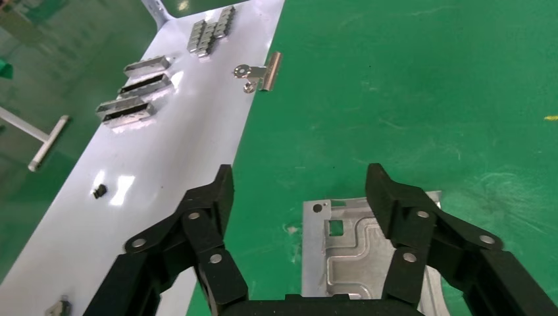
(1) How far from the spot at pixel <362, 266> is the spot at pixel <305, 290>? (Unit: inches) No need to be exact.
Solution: Approximately 2 in.
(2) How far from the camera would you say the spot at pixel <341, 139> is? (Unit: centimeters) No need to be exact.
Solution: About 30 cm.
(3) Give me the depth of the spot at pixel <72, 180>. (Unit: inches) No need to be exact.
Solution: Depth: 23 in.
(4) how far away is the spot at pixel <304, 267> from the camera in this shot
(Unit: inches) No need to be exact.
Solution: Maybe 9 in.
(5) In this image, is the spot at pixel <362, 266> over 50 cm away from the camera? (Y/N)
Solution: N
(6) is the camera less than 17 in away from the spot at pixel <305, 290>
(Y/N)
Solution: Y
